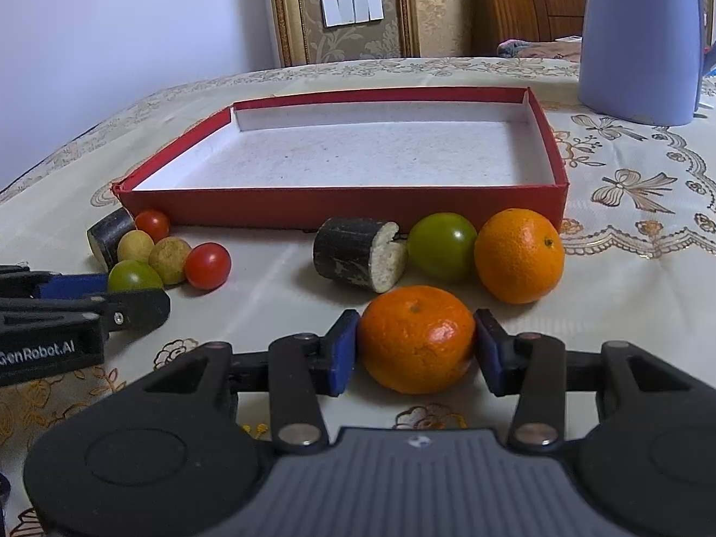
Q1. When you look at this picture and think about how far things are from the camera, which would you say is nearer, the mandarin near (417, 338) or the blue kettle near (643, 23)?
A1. the mandarin

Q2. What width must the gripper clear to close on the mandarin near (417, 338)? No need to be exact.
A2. 4 centimeters

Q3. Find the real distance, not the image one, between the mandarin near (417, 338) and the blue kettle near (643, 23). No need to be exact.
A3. 39 centimeters

